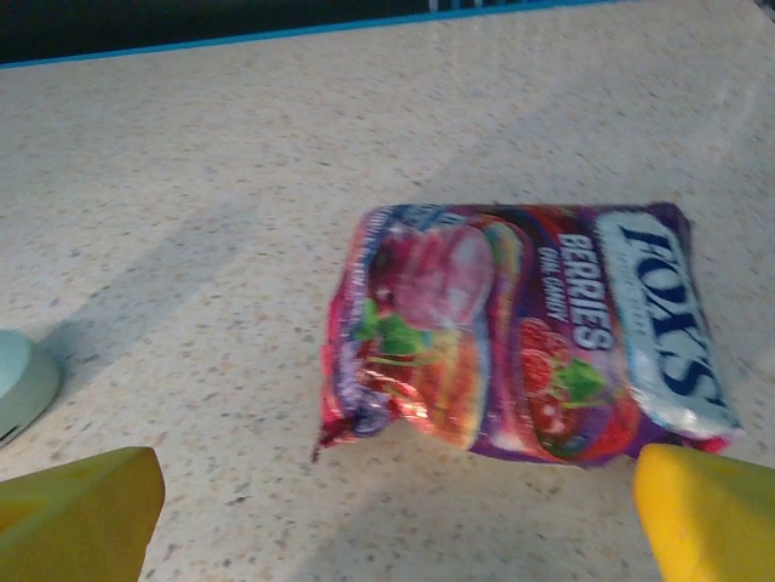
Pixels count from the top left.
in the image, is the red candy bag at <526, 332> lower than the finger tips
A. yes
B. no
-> B
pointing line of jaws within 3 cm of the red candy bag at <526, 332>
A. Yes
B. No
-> B
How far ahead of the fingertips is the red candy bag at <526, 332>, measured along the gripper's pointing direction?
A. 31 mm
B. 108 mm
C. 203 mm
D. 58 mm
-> D
